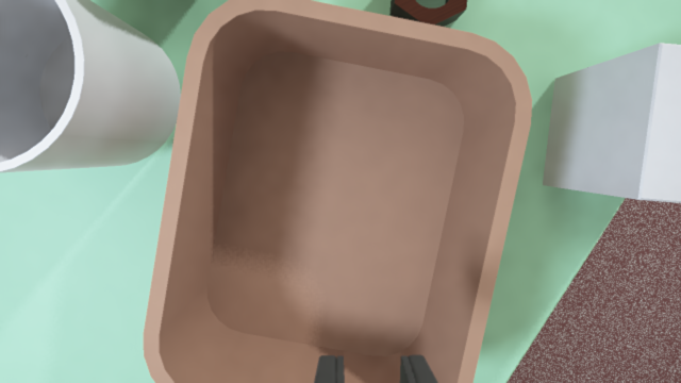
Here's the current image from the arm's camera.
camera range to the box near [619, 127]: 0.195m
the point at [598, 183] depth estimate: 0.208m
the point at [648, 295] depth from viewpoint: 1.099m
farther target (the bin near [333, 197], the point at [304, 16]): the bin near [333, 197]
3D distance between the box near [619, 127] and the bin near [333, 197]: 0.146m
